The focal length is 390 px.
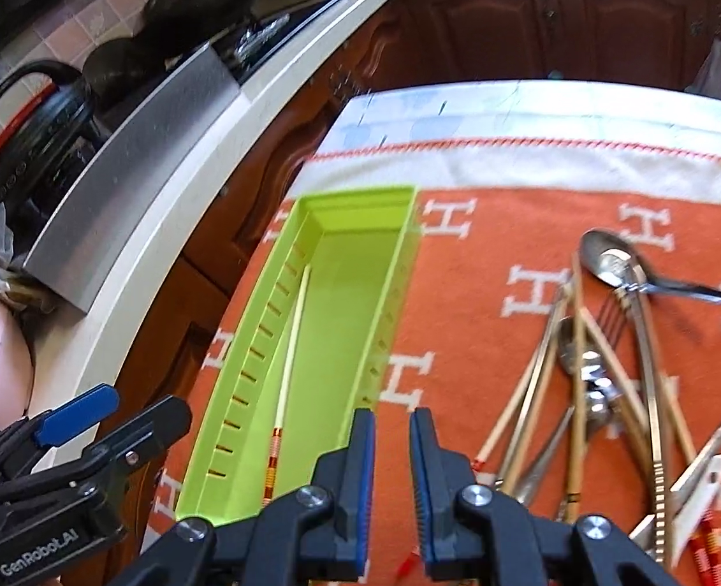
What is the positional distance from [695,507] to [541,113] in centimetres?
40.3

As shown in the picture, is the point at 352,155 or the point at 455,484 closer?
the point at 455,484

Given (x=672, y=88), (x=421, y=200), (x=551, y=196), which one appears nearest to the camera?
(x=551, y=196)

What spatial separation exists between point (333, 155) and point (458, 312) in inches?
10.72

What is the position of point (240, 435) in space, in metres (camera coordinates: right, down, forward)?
(-0.097, 0.111, 0.286)

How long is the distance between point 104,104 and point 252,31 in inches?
15.02

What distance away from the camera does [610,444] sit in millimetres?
189

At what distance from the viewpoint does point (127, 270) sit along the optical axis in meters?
0.33

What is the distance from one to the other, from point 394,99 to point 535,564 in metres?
0.55

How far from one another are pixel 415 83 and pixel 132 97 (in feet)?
2.08

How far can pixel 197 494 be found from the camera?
0.802 feet

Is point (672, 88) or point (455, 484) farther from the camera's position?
point (672, 88)

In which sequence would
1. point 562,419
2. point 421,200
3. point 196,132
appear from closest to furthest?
1. point 562,419
2. point 421,200
3. point 196,132

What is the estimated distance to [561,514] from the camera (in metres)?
0.18

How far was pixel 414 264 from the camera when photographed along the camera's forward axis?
0.32 metres

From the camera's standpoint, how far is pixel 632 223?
25.8cm

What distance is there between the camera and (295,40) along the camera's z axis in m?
0.54

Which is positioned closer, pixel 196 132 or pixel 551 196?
pixel 551 196

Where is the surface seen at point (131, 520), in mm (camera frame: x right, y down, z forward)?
(-262, 244, 323)

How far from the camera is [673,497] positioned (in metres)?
0.14

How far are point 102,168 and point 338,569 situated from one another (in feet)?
1.37

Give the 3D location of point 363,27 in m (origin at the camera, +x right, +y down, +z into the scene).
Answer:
(-0.004, -0.512, 0.624)

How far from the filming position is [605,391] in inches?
7.91
